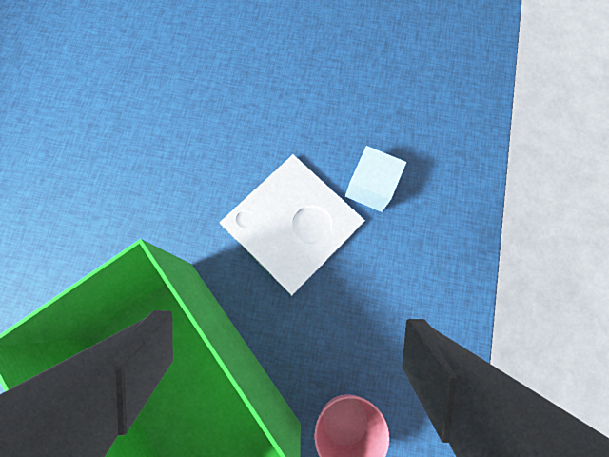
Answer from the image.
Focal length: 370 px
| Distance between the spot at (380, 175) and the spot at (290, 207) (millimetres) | 79 |
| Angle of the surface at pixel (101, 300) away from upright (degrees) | 0 |
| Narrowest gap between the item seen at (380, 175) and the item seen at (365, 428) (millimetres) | 147 |
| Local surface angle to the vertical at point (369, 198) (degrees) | 0 |
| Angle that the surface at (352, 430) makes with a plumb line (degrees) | 90 |
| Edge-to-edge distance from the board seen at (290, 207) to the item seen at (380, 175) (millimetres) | 7 |
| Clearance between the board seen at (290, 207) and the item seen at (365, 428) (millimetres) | 82 |
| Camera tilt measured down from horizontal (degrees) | 76 |
